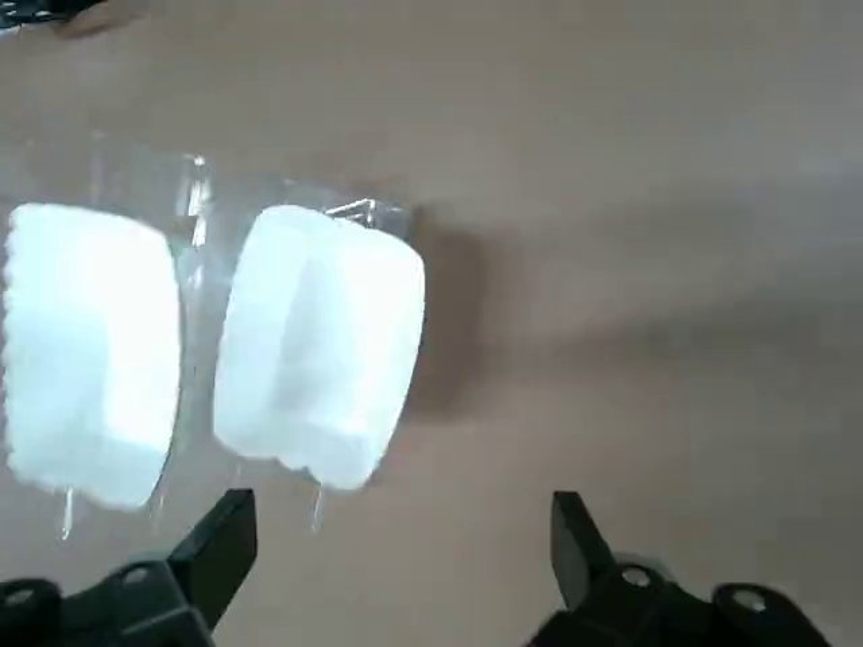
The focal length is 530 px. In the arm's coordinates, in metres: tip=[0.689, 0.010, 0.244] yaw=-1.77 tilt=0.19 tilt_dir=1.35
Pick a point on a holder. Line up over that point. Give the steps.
Holder: pixel (194, 183)
Going straight down, the gripper lands at: (490, 358)
Gap right in the picture: about -0.241 m
Gap up in the picture: about 0.138 m
Picture right, in the arm's axes = (cos(yaw), sin(yaw)) = (cos(-1.77), sin(-1.77)) = (-0.198, -0.980)
Picture up, in the arm's axes = (-sin(yaw), cos(yaw)) = (0.980, -0.198)
Move = gap right * picture right + gap up * picture up = -0.241 * (-0.198, -0.980) + 0.138 * (0.980, -0.198) = (0.183, 0.209) m
Goal = tip + move = (0.689, 0.010) + (0.183, 0.209) = (0.872, 0.219) m
Length of the move = sqrt(0.183^2 + 0.209^2) = 0.278 m
Already lined up (within 0.02 m)? 0.278 >= 0.02, so no
